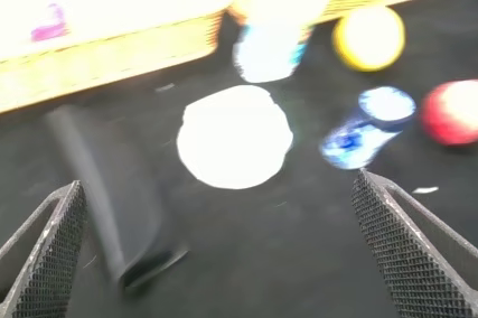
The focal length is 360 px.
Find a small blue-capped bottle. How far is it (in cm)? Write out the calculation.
Position in the image: (380, 118)
Edges: (350, 114), (385, 142)
Size in pixels = sqrt((385 - 350)^2 + (142 - 114)^2) = 45 px
Actual size ≈ 4.4 cm
Depth = focal length * actual size / size in pixels = 360 * 4.4 / 45 = 35.2 cm
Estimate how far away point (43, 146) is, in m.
0.346
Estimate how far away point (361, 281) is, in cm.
33.5
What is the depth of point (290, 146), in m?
0.399
